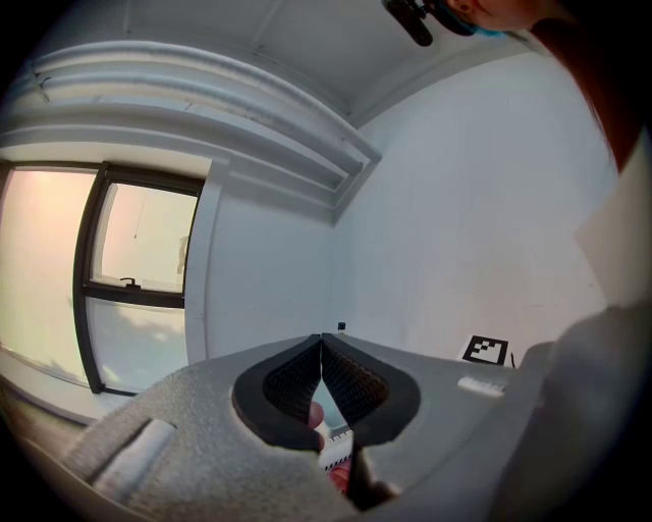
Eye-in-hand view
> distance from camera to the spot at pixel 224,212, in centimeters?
roughly 84.7 cm
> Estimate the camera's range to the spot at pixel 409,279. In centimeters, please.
roughly 79.9 cm
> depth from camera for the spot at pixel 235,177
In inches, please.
roughly 34.9 in
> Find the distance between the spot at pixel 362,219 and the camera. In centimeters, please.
roughly 112.6 cm
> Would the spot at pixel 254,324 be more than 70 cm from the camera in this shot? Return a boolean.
true
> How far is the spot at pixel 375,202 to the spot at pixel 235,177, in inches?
roughly 39.1 in
